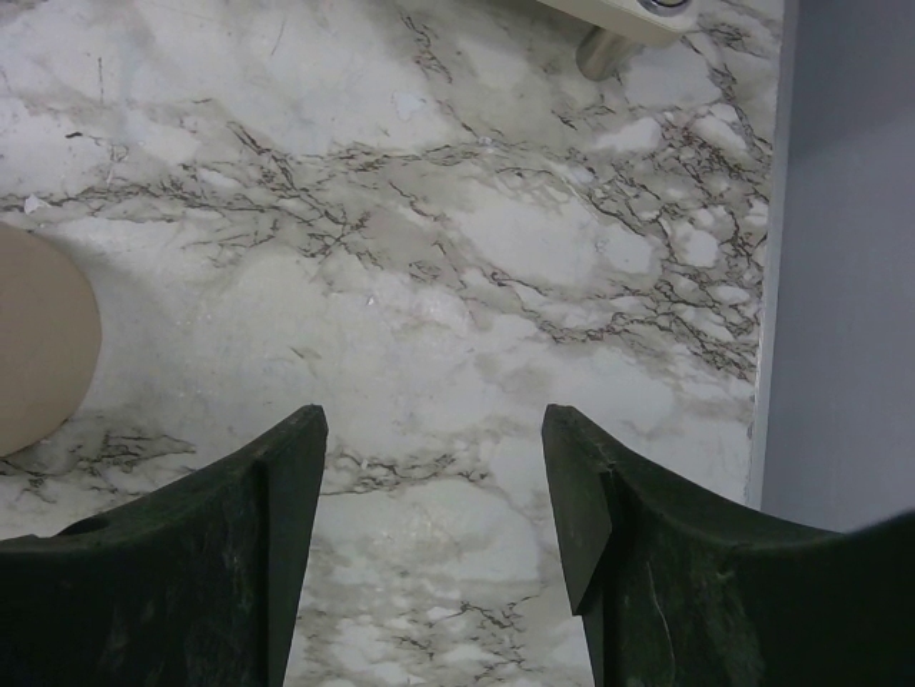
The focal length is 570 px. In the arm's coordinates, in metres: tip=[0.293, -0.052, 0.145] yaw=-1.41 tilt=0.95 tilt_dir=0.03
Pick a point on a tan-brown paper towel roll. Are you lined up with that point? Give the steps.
Tan-brown paper towel roll: pixel (33, 408)
Where the gripper would land if lowered vertically: (394, 399)
Error right in the picture ~ -0.143 m
Error up in the picture ~ -0.001 m
Picture right, in the arm's axes = (cos(yaw), sin(yaw)) = (cos(-1.41), sin(-1.41)) = (0.160, -0.987)
Picture up, in the arm's axes = (-sin(yaw), cos(yaw)) = (0.987, 0.160)
Move = error right * picture right + error up * picture up = -0.143 * (0.160, -0.987) + (-0.001) * (0.987, 0.160) = (-0.024, 0.141) m
Target = tip + move = (0.293, -0.052) + (-0.024, 0.141) = (0.269, 0.089) m
Length of the move = sqrt((-0.024)**2 + 0.141**2) = 0.143 m
Lined up (within 0.02 m)? 0.143 >= 0.02, so no
